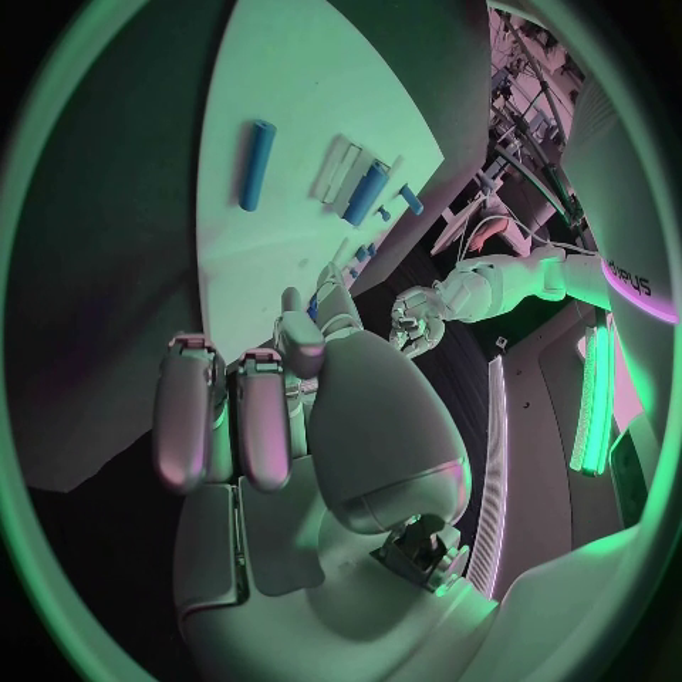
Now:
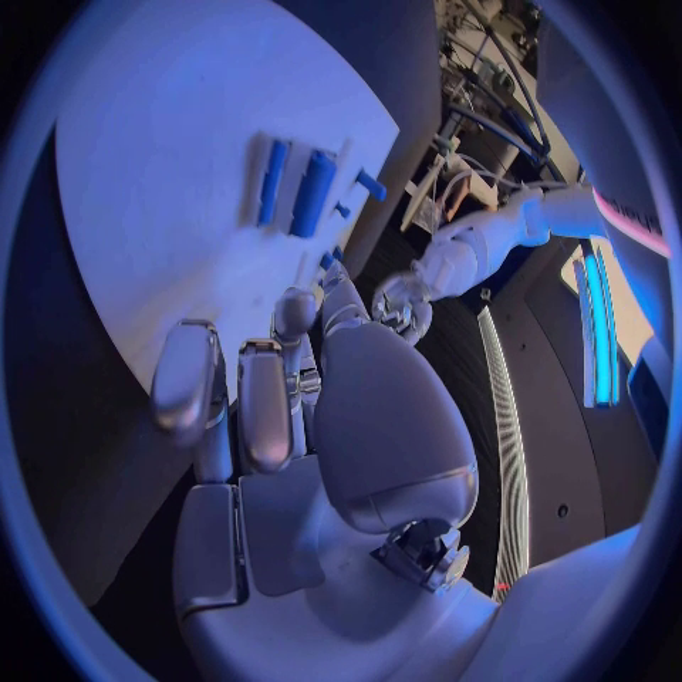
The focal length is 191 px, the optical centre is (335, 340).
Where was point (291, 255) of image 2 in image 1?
[337, 236]
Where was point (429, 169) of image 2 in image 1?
[469, 203]
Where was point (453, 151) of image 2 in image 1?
[495, 191]
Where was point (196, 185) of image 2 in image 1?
[291, 154]
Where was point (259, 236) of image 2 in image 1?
[319, 210]
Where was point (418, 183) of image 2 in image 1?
[456, 213]
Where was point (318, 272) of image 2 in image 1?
[352, 259]
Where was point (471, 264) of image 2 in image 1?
[486, 297]
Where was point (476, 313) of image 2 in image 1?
[488, 359]
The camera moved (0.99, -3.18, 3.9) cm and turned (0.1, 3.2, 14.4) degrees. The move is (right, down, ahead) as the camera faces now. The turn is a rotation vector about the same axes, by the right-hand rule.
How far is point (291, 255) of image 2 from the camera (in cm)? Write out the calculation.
In image 1: (337, 236)
Lens distortion: too large to triangulate
Estimated depth ≈ 22.5 cm
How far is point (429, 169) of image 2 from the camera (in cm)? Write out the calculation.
In image 1: (469, 203)
Lens distortion: too large to triangulate
Estimated depth ≈ 123.3 cm
